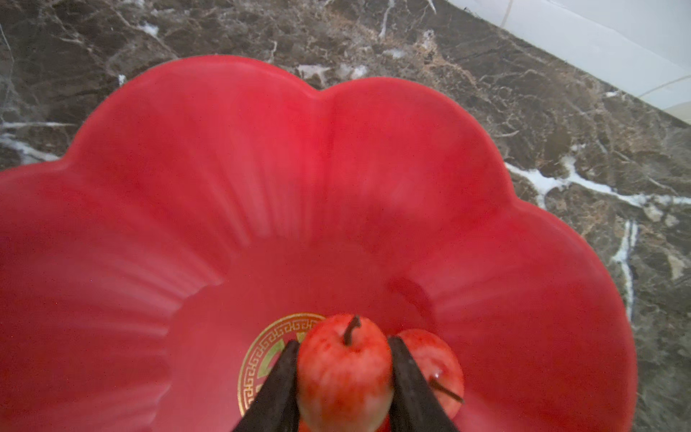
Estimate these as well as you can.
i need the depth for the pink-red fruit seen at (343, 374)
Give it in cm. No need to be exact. about 7 centimeters
